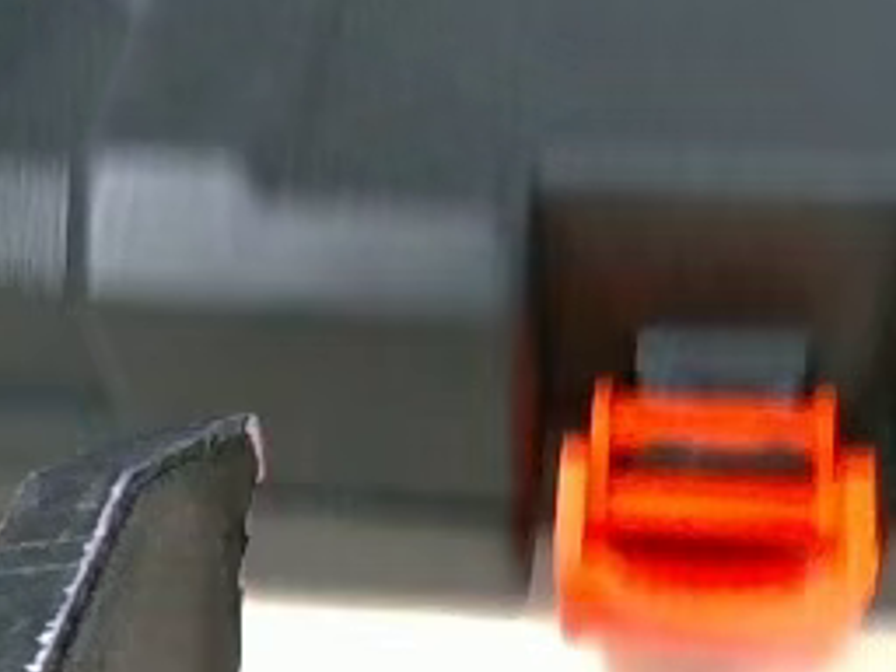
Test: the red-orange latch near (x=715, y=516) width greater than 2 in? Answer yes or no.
no

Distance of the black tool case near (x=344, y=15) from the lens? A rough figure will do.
approx. 6 in

